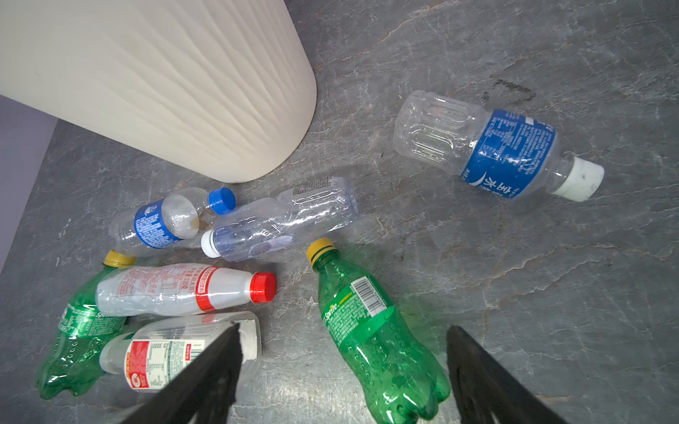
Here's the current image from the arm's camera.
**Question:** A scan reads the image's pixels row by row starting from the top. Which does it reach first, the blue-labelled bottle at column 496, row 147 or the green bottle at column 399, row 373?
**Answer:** The blue-labelled bottle.

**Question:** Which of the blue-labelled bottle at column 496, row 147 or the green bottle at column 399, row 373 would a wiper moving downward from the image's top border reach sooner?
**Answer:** The blue-labelled bottle.

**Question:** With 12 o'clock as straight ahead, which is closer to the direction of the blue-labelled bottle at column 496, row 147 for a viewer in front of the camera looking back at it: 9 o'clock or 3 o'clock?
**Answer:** 9 o'clock.

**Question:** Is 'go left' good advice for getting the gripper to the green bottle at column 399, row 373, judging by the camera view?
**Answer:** No.

